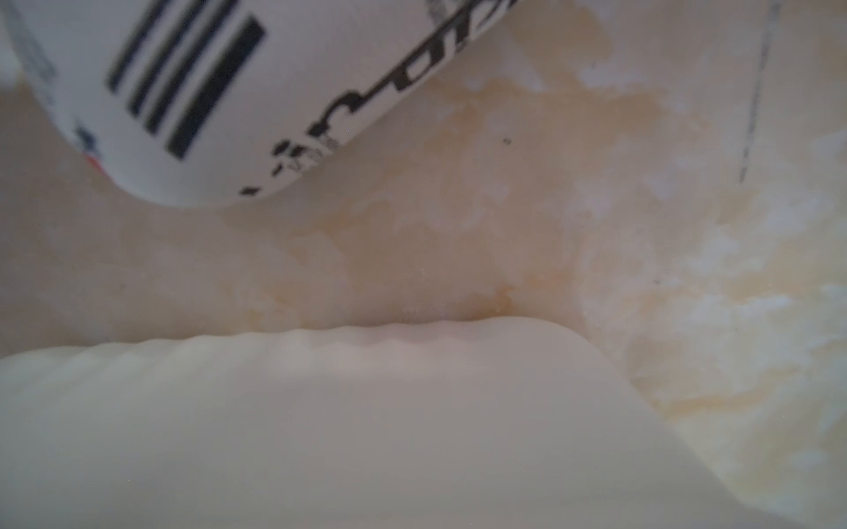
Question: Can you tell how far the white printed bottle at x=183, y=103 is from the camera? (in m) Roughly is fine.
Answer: 0.05

